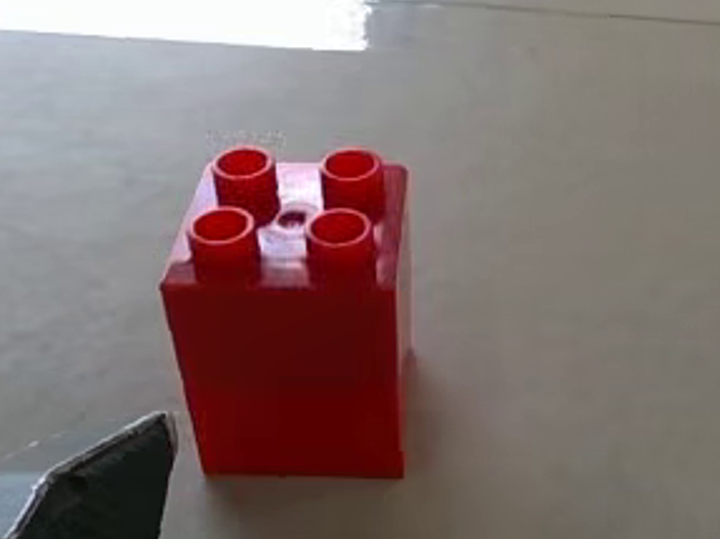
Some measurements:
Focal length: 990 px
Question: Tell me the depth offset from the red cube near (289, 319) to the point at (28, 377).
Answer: 0.033 metres

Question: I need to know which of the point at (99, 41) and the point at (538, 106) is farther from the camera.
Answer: the point at (99, 41)

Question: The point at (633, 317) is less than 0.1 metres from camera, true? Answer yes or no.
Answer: no

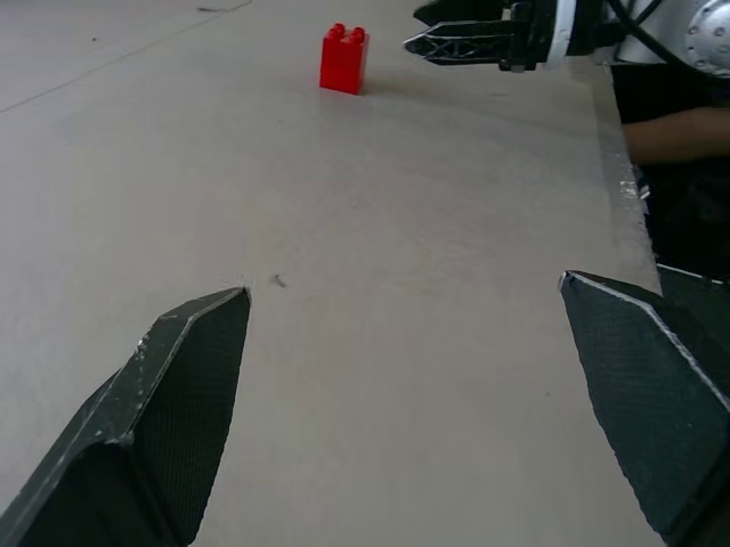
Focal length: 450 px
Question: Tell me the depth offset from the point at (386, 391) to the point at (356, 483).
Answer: -0.026 metres

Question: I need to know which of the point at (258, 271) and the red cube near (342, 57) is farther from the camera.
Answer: the red cube near (342, 57)

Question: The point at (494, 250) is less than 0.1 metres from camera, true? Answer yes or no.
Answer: no

